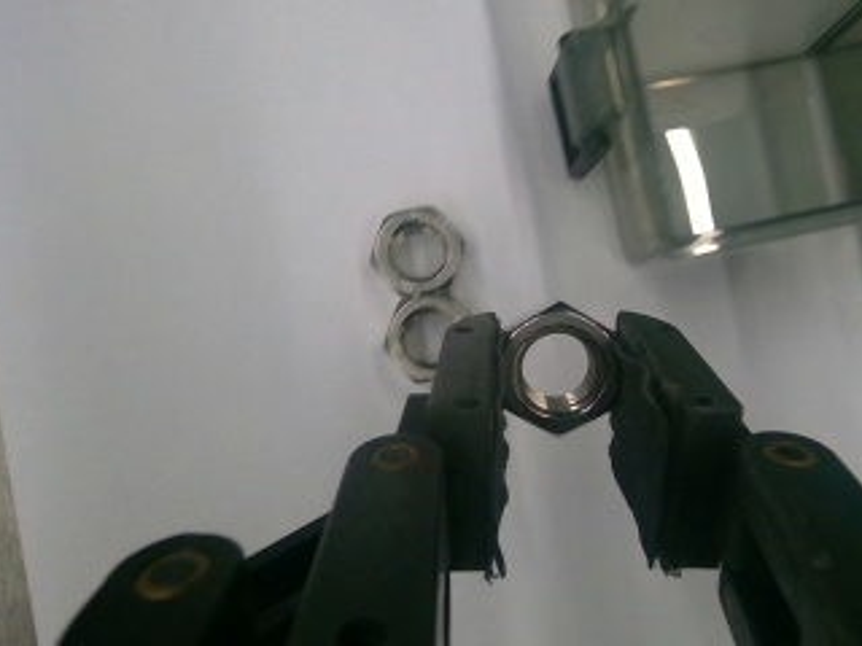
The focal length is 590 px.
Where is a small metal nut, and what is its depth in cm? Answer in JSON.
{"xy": [421, 219], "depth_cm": 14.8}
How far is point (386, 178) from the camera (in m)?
0.15
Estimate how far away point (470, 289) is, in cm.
15.4
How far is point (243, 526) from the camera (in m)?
0.15
